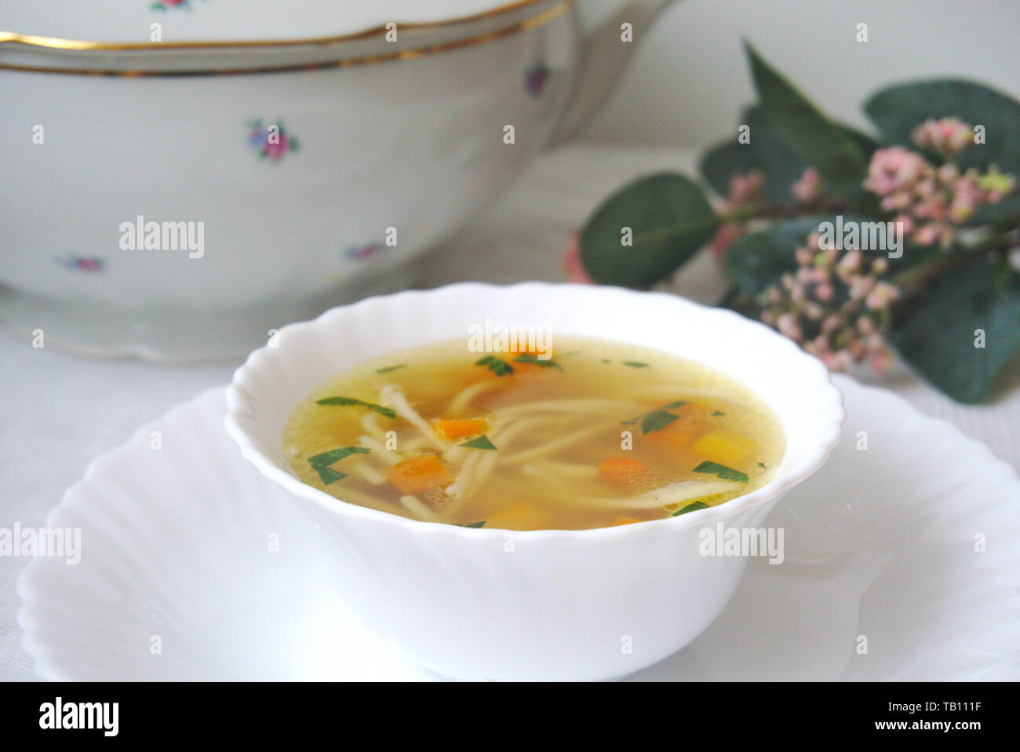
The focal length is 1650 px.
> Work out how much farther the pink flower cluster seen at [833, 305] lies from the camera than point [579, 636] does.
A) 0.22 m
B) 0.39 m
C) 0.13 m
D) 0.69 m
C
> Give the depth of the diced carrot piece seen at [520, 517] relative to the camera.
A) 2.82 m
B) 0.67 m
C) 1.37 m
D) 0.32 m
D
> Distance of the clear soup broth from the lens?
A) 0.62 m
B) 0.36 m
B
